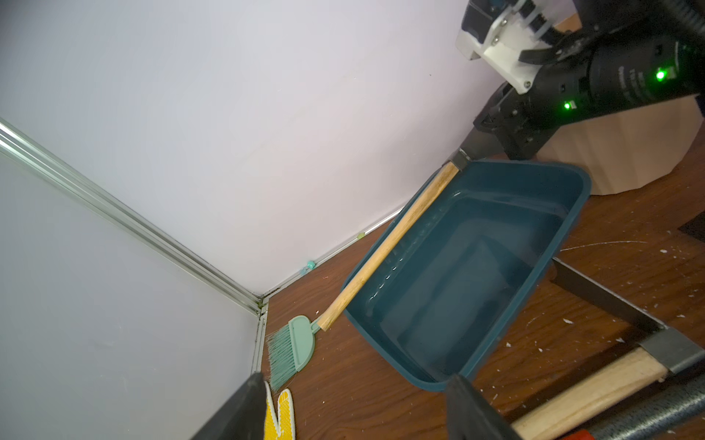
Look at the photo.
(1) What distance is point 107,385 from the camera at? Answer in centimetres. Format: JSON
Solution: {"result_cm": 36.8}
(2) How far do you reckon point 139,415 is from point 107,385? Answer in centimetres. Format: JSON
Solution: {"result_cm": 6.4}
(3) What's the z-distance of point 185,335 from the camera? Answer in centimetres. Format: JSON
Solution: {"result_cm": 50.6}
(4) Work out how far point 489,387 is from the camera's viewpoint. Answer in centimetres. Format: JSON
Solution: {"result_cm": 29.8}
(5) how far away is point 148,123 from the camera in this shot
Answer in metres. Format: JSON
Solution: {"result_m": 0.444}
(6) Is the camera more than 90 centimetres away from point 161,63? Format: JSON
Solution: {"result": false}
